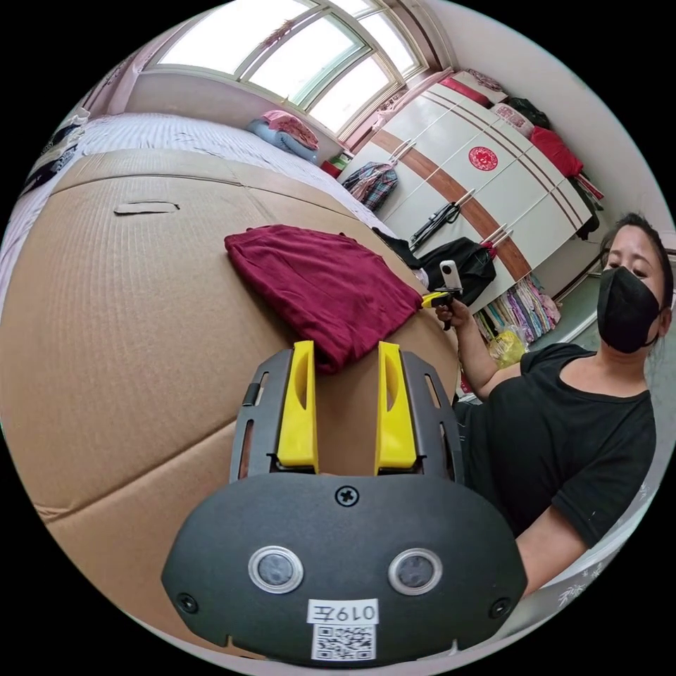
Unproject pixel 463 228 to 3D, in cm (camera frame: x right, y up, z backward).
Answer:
(171.2, 158.4, -219.1)

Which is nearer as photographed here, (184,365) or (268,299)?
(184,365)

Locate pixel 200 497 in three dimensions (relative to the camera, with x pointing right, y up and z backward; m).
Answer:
(-0.130, -0.143, -0.120)

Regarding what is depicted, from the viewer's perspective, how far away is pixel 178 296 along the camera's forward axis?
0.210 metres

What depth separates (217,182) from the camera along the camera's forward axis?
42.0 cm

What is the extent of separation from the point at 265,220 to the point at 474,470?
2.653 feet

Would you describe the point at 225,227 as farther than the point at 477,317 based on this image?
No

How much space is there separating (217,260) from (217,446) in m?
0.285

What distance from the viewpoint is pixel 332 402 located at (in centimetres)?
28.7

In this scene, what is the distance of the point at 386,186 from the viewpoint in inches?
93.81

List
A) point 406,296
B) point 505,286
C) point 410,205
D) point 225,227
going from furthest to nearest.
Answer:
point 410,205 → point 505,286 → point 406,296 → point 225,227

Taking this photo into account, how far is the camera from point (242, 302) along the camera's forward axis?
27.6cm

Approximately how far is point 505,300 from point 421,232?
5.167 feet

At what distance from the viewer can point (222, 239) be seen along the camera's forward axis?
0.316 m

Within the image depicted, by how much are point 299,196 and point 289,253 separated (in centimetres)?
60.8

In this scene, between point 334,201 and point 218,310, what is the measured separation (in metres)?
1.272

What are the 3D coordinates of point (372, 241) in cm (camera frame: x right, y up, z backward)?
(16.3, 52.5, -95.8)

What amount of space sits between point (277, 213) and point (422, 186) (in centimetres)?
294.9

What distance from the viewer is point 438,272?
2.350 meters

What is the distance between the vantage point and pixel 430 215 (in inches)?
93.30

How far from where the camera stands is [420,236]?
2530 millimetres

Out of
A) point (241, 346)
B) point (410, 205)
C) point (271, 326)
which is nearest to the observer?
point (241, 346)
